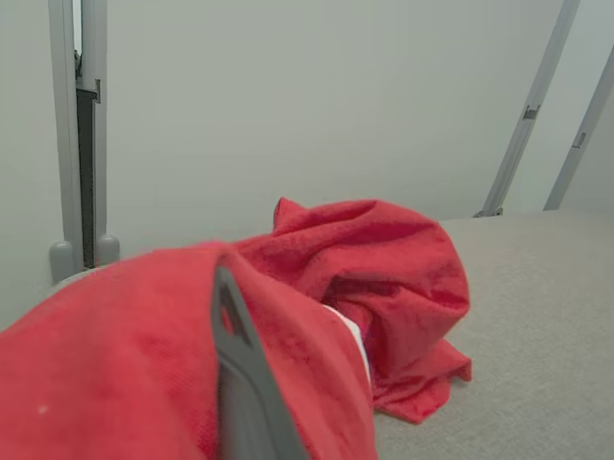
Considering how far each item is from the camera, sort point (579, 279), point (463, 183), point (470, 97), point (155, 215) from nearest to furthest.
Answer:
point (579, 279) → point (155, 215) → point (470, 97) → point (463, 183)

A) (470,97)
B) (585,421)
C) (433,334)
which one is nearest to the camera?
(433,334)

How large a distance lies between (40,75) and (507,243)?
2.153ft

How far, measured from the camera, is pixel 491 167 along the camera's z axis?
1282 millimetres

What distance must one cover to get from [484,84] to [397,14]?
0.335 meters

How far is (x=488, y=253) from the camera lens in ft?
1.821

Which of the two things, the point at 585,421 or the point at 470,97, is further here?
the point at 470,97

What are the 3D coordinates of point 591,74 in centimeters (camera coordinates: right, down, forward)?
(64.4, -35.8, 116.5)

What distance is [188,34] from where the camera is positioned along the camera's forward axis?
0.656m

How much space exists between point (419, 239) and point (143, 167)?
55.4cm

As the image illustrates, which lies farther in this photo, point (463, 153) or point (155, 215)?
point (463, 153)

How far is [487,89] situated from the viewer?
1.122 meters

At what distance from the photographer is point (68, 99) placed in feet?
1.933

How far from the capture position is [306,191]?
93.8cm

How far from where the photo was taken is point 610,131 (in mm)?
1158

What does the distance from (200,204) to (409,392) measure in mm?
587

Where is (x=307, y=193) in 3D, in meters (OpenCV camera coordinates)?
(-0.003, -0.076, 0.941)

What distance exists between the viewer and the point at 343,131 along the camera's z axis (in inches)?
36.47

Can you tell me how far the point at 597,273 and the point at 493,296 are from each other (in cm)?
17.3

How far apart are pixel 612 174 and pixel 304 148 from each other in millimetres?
750

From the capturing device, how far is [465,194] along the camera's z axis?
1.272m

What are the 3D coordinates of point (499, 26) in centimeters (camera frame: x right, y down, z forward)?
(40.2, -43.5, 105.2)

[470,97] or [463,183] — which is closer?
[470,97]
